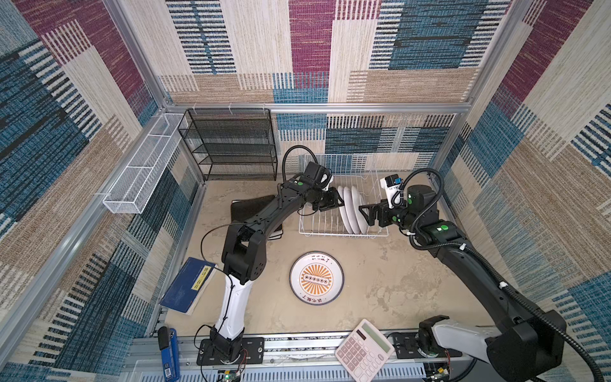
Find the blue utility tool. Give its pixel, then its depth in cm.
(170, 356), 71.3 cm
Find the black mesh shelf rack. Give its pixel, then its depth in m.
(226, 144), 1.112 m
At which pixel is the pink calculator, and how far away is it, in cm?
(367, 355), 72.1 cm
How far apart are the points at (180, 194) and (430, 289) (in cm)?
108.7
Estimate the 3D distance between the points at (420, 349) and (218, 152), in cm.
110.7
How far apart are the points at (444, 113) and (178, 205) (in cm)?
121.0
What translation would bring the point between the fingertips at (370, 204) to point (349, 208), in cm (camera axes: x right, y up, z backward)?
-5.3, -1.6, -10.2
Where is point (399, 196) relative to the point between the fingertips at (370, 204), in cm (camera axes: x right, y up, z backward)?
5.3, 2.6, 11.3
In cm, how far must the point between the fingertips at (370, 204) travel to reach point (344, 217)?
12.9
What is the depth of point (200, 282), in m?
0.872
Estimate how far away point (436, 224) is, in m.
0.573
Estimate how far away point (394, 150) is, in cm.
117.2
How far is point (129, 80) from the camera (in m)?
0.781
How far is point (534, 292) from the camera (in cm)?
71.9
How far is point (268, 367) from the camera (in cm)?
72.8
